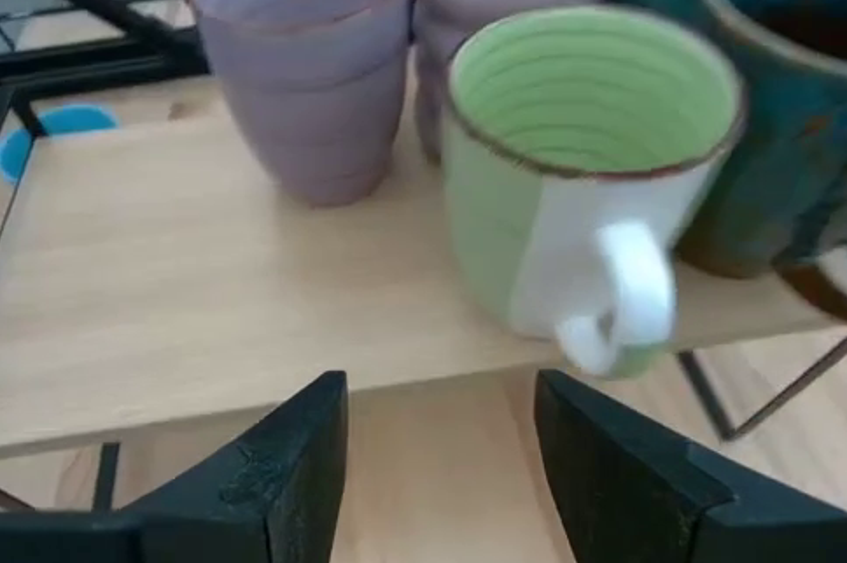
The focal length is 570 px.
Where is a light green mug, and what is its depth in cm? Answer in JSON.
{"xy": [595, 100], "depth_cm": 20.9}
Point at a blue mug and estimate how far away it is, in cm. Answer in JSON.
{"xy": [840, 42], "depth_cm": 21.7}
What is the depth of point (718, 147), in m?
0.153
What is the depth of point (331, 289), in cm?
26.3
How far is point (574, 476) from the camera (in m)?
0.088
